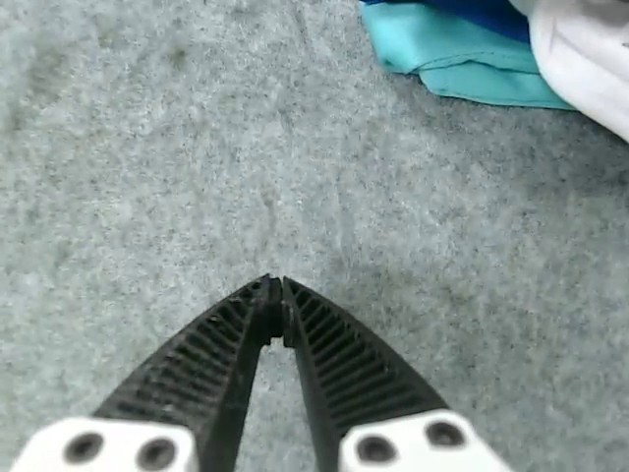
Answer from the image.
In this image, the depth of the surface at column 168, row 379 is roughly 0.092 m.
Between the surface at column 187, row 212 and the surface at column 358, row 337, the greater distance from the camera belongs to the surface at column 187, row 212.
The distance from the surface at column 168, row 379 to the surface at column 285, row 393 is 0.061 m.
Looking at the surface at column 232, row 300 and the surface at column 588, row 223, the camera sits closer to the surface at column 232, row 300.
